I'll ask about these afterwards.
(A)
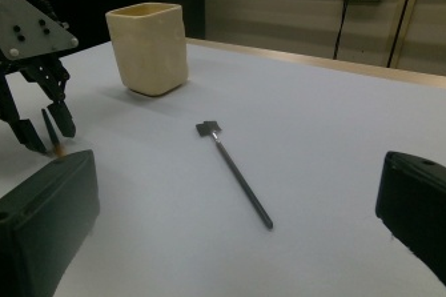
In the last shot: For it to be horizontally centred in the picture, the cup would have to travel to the right.
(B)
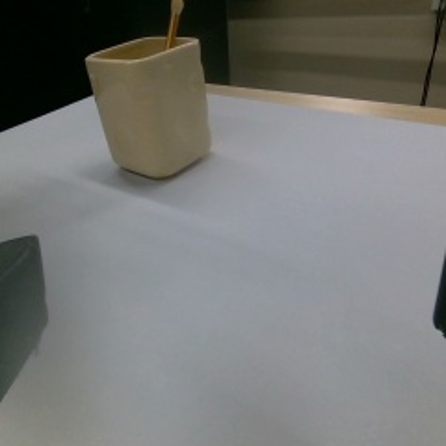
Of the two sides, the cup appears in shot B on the left.
